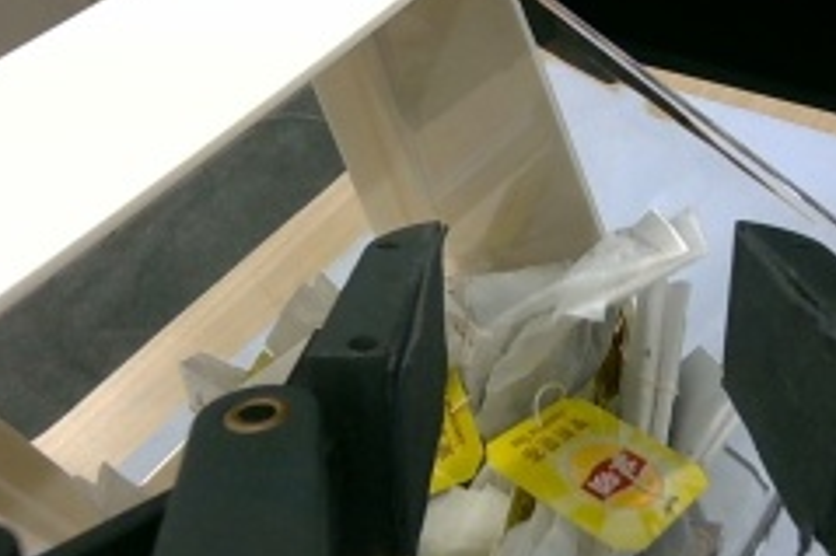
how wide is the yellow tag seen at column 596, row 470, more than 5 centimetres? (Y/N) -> N.
